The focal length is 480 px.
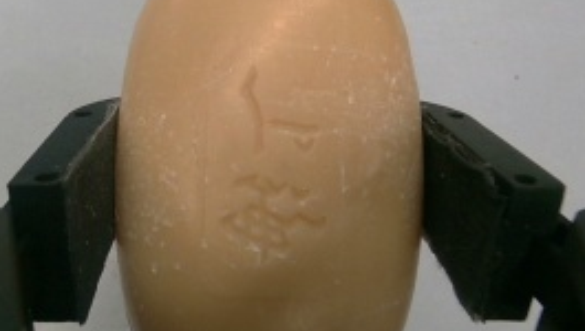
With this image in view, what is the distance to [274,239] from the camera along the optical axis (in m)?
0.08

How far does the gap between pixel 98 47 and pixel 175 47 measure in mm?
100

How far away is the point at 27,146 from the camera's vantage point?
0.520 feet

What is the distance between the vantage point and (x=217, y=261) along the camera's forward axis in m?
0.08

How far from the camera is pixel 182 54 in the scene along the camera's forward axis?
84 millimetres

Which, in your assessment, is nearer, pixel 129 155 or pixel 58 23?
pixel 129 155

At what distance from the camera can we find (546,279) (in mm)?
80

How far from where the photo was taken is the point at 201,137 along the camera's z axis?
0.08m

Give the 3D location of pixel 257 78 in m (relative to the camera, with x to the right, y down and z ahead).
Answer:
(-0.006, -0.015, 0.081)

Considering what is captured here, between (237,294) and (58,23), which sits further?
(58,23)

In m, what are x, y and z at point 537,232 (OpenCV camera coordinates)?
(0.037, 0.010, 0.079)

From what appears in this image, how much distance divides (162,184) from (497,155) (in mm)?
57

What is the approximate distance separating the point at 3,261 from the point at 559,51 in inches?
8.09

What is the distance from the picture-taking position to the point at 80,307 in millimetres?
77

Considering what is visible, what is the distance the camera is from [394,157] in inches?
3.54

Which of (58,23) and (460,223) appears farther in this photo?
(58,23)

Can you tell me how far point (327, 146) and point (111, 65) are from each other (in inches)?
4.61
